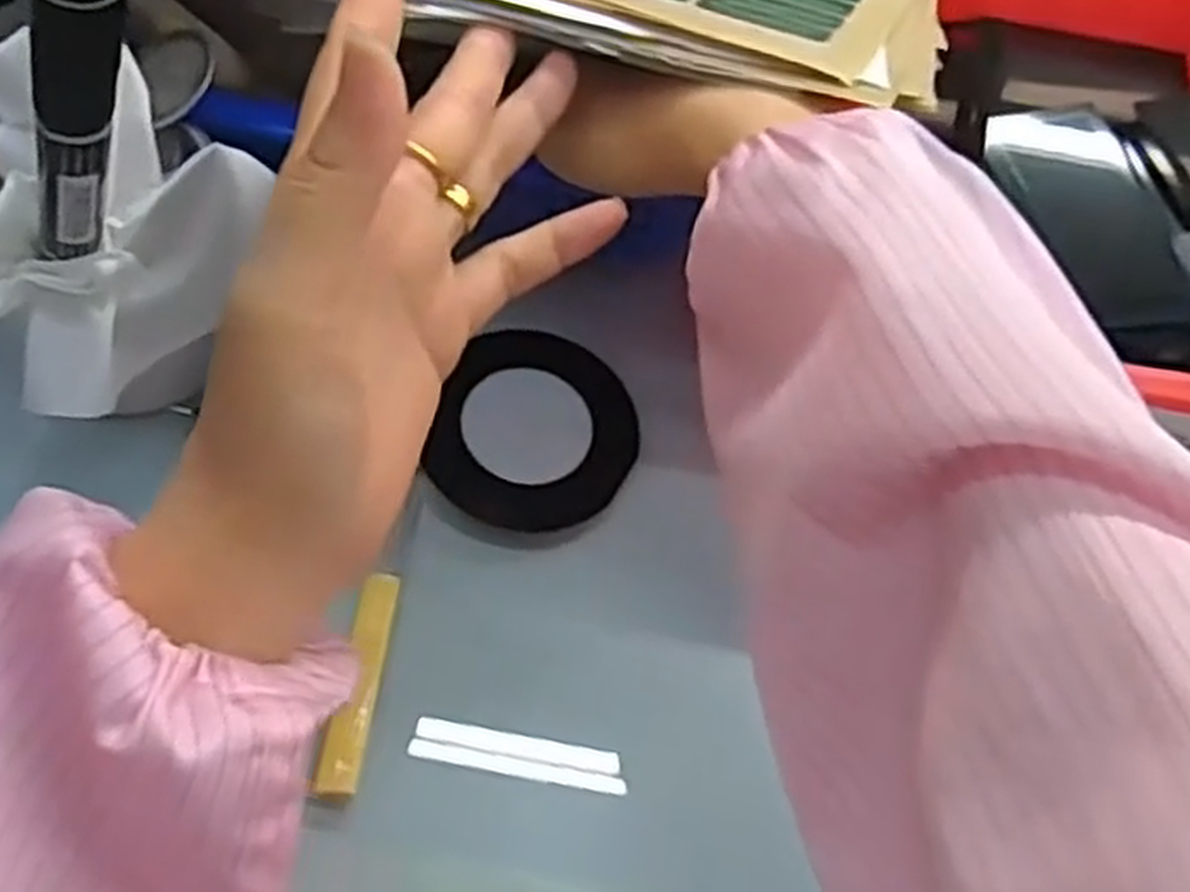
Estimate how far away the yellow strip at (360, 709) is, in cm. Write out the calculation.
Edges: (385, 573), (328, 802)
Physical span: about 7.5 cm
Span in pixels = sqrt((385 - 328)^2 + (802 - 573)^2) = 236 px
Focal length: about 1080 px
Depth = focal length * physical span / span in pixels = 1080 * 7.5 / 236 = 34.3 cm
